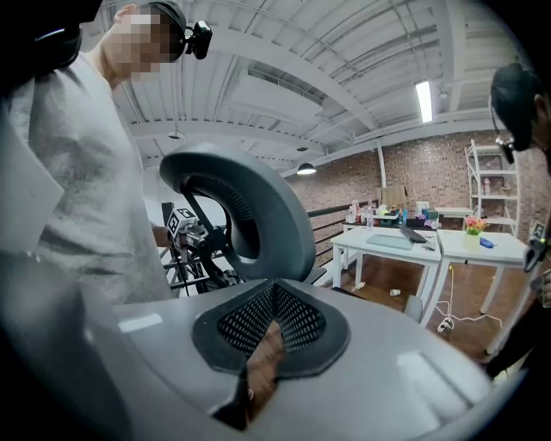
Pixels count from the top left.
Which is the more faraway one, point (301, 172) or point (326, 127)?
point (301, 172)

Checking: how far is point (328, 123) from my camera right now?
2.26 m

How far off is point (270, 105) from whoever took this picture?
1.64 m

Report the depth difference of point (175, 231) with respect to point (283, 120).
-1.69 m

